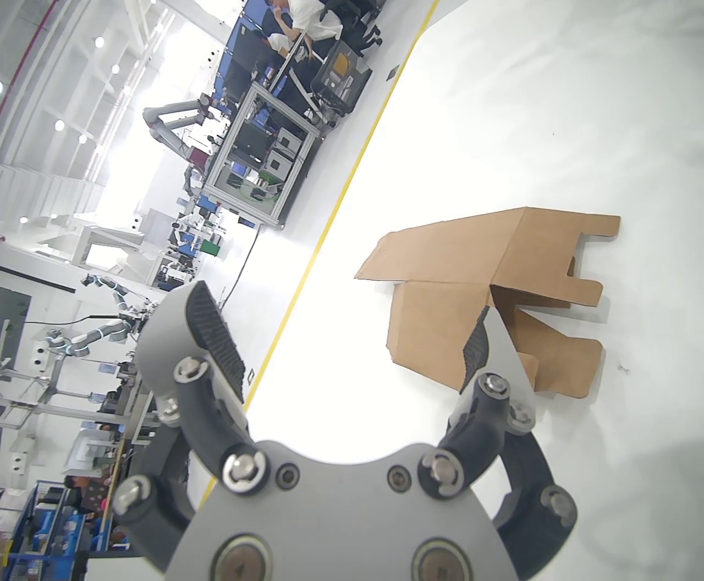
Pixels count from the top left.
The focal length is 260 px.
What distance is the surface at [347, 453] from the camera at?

0.29 m.

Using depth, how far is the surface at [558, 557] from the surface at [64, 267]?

10.65 m.

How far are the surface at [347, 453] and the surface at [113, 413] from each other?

4.70 m.

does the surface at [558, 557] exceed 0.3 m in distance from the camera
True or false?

False.

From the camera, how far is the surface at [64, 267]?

7.00 m.

